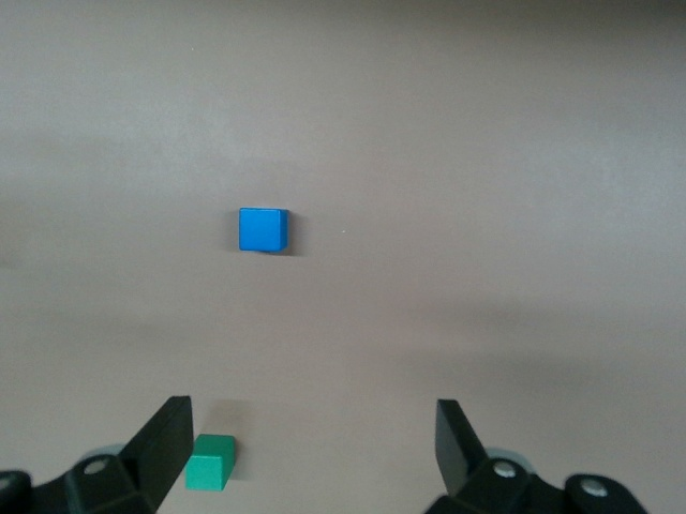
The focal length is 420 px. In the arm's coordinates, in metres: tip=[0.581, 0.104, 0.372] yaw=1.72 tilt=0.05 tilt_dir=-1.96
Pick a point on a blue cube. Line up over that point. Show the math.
Blue cube: pixel (263, 227)
Spot straight below the gripper: (346, 277)
Error right in the image ≈ -0.095 m
Error up in the image ≈ 0.068 m
Image right, in the arm's axes = (cos(yaw), sin(yaw)) = (cos(1.72), sin(1.72)) = (-0.149, 0.989)
Image up, in the arm's axes = (-sin(yaw), cos(yaw)) = (-0.989, -0.149)
Move = error right · image right + error up · image up = -0.095 · (-0.149, 0.989) + 0.068 · (-0.989, -0.149) = (-0.053, -0.104) m
Goal = tip + move = (0.581, 0.104) + (-0.053, -0.104) = (0.528, 0.000) m
Distance to move = √((-0.053)² + (-0.104)²) = 0.117 m
Lined up to begin with (within 0.02 m)? 0.117 ≥ 0.02, so no
